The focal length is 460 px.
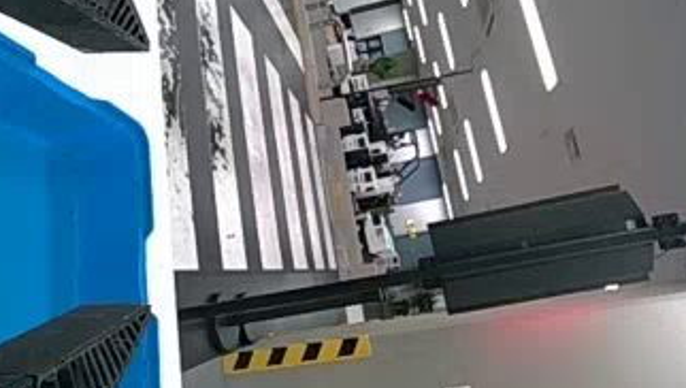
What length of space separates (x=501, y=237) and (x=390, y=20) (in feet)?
23.11

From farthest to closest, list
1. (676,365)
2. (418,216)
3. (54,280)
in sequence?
(418,216) > (676,365) > (54,280)

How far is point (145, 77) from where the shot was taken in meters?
0.67

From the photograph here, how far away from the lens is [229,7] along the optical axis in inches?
147.34

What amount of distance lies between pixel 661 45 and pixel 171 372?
3177 millimetres

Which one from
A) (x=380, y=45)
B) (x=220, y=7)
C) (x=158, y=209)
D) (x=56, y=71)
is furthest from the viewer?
(x=380, y=45)

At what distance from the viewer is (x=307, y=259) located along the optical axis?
15.992ft

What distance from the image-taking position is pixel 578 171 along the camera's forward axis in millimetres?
4256

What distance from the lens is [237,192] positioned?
10.460ft

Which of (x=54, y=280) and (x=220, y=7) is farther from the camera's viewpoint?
(x=220, y=7)

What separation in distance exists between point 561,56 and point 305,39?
13.436ft

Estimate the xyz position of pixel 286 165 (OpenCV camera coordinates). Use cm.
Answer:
(-59.3, -30.2, 477.2)

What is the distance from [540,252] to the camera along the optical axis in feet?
5.25

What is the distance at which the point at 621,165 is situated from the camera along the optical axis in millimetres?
3514

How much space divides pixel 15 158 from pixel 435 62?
295.80 inches

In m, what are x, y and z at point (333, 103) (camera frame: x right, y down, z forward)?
(-0.171, -1.491, 7.546)

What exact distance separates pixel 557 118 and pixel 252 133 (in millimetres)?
2862

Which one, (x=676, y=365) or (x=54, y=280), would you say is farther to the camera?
(x=676, y=365)

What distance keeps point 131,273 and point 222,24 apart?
3.46m

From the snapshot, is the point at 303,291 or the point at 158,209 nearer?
the point at 158,209

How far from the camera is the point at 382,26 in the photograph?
26.204ft

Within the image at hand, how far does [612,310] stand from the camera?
7.233 ft

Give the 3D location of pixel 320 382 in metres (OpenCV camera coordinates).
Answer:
(-0.118, 0.951, 2.369)
